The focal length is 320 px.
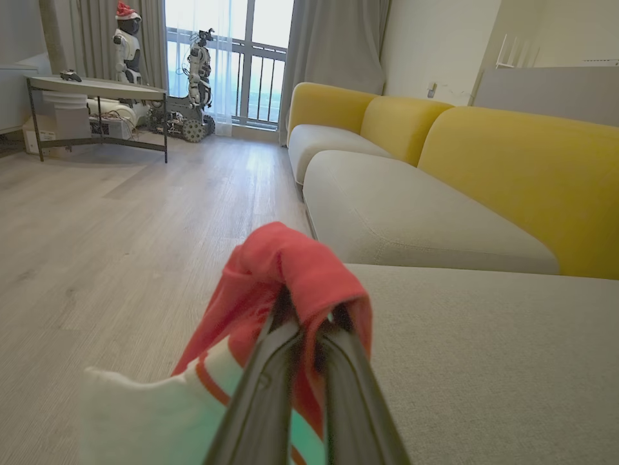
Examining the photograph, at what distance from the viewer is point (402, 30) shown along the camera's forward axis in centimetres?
296.5

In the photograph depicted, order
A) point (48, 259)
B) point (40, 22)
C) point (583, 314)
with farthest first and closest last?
point (40, 22) → point (48, 259) → point (583, 314)

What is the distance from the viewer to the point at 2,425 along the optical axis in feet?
1.824

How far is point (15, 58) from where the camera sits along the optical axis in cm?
220.0

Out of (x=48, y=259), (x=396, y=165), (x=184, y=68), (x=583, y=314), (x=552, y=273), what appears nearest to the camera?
(x=583, y=314)

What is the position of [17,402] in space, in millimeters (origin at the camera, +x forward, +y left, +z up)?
(601, 572, -333)

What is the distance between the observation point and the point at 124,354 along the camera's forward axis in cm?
74.6

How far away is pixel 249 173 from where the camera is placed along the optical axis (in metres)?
2.317

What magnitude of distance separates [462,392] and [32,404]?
0.771 meters

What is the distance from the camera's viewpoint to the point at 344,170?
1277mm

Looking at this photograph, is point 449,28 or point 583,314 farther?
point 449,28

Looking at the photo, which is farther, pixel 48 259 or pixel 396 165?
pixel 396 165

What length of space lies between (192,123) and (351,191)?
8.266 ft

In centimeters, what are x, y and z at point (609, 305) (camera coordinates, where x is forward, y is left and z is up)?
(56.2, -53.4, -12.9)

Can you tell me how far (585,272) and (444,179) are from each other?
2.522ft

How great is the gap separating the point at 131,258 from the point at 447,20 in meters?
2.506

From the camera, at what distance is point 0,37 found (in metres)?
2.066

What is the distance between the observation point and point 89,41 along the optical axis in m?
2.857

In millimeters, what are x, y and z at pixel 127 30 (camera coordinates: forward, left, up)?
(2833, 1644, 1827)

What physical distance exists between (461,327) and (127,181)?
1.886 meters

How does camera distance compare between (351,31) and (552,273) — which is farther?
(351,31)

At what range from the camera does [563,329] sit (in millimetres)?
453

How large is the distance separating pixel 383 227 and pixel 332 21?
10.531 ft
